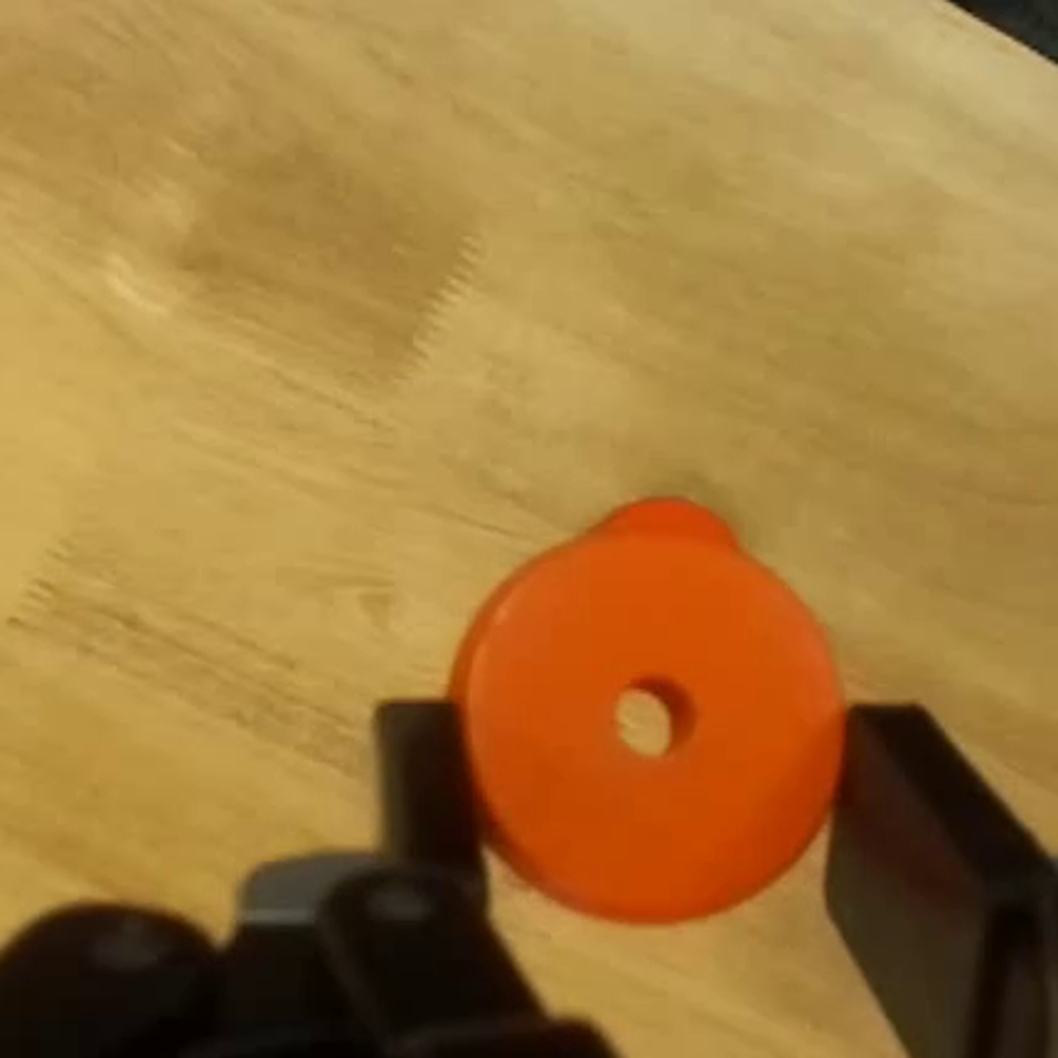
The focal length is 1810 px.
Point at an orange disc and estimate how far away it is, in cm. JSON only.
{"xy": [648, 835], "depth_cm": 16.1}
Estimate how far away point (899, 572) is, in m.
0.413
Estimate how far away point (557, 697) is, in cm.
16.3
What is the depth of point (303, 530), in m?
0.397
